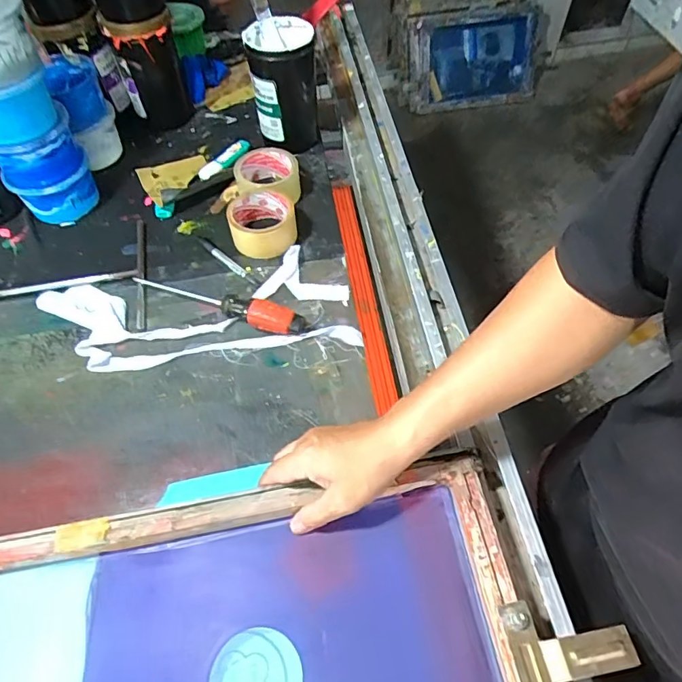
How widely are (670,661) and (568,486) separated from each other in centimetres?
18.8

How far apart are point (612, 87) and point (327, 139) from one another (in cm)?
187.1

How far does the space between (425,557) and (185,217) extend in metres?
0.551

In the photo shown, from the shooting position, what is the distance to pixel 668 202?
0.306 metres

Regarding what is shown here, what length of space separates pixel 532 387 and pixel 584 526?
16.2cm

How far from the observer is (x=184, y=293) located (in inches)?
25.37

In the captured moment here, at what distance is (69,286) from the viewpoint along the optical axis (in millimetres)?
653

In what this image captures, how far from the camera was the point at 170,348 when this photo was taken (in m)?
0.601

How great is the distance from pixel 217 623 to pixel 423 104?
2.472 m

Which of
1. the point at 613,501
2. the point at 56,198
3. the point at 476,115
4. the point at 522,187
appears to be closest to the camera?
the point at 613,501

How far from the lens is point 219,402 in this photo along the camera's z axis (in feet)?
1.834

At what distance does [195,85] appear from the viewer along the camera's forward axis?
83.5cm

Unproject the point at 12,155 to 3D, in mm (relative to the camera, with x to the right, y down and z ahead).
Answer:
(-414, -234, 630)

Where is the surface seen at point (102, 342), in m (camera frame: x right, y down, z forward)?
(-0.289, 0.002, 0.606)

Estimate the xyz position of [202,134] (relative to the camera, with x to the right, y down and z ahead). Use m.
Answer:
(-0.237, -0.353, 0.856)

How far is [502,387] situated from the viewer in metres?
0.411

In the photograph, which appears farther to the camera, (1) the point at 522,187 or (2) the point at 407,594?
(1) the point at 522,187

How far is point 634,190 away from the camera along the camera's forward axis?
12.85 inches

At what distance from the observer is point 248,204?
69.4 centimetres

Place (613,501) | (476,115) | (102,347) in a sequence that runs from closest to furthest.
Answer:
(613,501)
(102,347)
(476,115)

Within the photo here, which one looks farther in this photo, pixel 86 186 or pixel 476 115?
pixel 476 115

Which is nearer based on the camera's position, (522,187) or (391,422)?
(391,422)

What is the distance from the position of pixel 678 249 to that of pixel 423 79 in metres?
2.403
